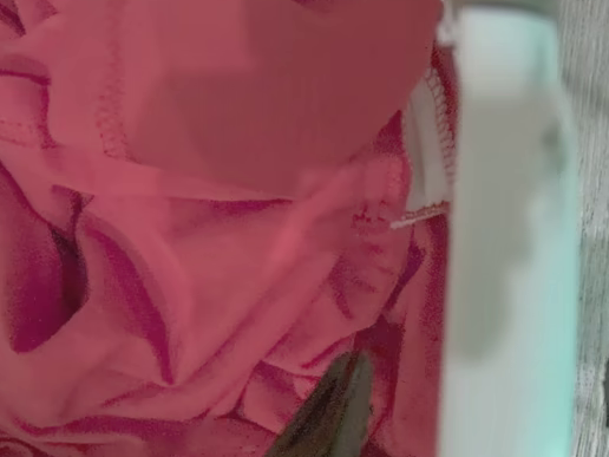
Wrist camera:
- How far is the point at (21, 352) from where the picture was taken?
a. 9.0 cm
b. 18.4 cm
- b
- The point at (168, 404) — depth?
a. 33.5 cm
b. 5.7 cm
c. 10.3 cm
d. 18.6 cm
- d
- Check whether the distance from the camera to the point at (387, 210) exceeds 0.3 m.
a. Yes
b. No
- b
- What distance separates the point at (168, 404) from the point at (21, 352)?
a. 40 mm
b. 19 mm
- a
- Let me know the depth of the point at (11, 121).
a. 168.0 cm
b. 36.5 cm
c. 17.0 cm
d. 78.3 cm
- c
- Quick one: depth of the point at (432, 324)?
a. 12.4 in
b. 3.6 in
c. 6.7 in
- c
